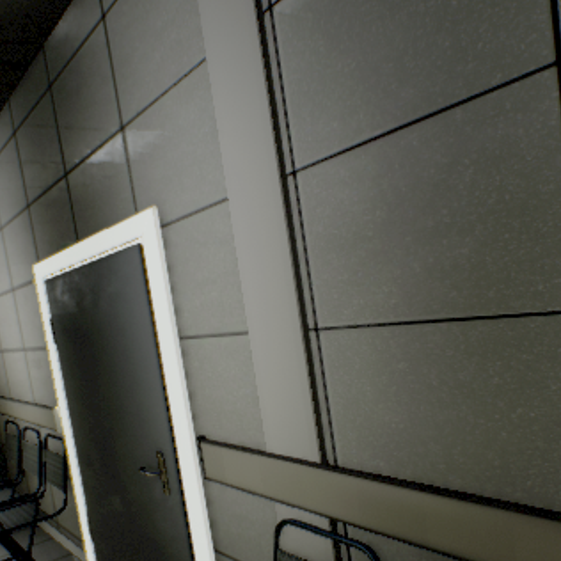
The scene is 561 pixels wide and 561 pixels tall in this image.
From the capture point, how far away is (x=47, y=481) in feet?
13.9

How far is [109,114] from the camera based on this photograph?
2787 millimetres

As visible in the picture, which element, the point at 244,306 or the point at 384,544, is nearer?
the point at 384,544

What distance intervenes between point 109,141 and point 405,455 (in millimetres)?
2077

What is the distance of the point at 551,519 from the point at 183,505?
1821mm

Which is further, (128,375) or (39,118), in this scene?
(39,118)

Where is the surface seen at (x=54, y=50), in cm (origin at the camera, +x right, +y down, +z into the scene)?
(-122, -120, 323)

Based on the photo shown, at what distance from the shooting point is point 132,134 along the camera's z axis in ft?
8.61

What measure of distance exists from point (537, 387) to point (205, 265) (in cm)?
137

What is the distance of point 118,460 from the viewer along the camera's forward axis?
10.3ft

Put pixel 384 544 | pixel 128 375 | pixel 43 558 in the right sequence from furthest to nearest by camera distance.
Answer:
1. pixel 43 558
2. pixel 128 375
3. pixel 384 544

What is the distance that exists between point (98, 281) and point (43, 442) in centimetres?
220

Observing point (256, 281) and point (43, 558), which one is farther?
point (43, 558)

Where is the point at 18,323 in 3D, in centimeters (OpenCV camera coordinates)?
(-213, 38, 460)

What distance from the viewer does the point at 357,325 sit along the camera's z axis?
1642mm

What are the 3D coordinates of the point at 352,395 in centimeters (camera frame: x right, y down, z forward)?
(22, 35, 168)

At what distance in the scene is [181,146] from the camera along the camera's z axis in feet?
7.55

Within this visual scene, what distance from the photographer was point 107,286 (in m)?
2.96

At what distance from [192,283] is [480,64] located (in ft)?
4.61

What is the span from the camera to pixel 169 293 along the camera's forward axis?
246 cm

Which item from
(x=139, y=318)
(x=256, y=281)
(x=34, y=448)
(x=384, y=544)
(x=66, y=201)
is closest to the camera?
(x=384, y=544)

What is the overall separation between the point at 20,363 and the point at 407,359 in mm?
4129

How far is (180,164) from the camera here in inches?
91.6
